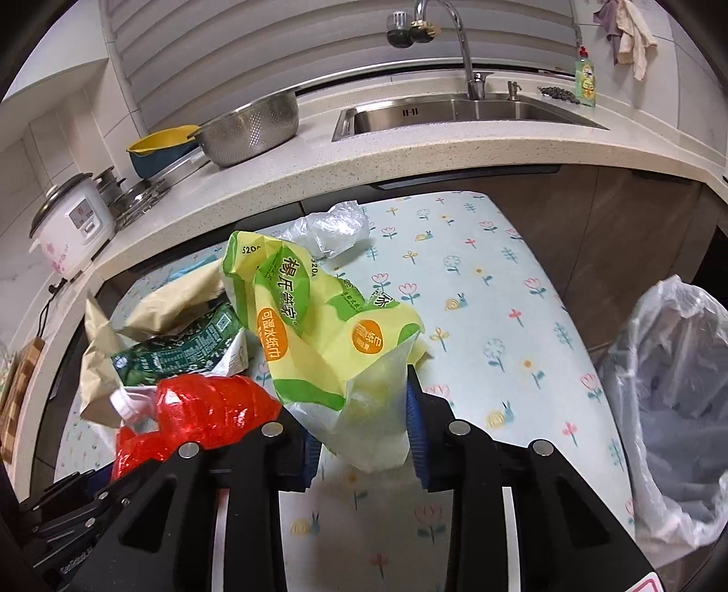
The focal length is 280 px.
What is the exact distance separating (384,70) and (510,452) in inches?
39.35

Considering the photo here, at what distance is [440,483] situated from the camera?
0.064 m

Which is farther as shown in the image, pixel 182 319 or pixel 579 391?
pixel 182 319

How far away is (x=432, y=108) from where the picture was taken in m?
0.652

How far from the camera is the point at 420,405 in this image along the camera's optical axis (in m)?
0.090

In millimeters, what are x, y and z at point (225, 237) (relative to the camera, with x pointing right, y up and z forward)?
(-223, 110, 401)

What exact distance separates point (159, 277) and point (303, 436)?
492 mm

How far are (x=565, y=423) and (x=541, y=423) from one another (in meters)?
0.018

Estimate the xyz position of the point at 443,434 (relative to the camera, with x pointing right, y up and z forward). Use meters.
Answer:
(0.023, -0.038, 0.076)

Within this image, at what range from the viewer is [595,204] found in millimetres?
366

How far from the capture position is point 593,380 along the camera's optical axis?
143 millimetres

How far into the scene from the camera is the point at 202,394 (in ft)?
0.414

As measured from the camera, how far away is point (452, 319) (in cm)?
20.8

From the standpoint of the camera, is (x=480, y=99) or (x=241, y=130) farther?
(x=480, y=99)

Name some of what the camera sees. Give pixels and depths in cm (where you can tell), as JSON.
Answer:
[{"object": "rice cooker", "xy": [68, 228]}, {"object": "steel colander", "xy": [250, 128], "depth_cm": 43.6}, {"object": "crumpled clear bag", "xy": [328, 228]}, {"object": "sink", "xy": [455, 114], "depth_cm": 65.6}, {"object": "yellow-green tissue wrapper", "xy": [319, 328]}]

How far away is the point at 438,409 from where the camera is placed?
0.291 ft

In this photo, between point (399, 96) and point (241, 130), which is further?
point (399, 96)

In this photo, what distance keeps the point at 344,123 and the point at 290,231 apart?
1.294 feet
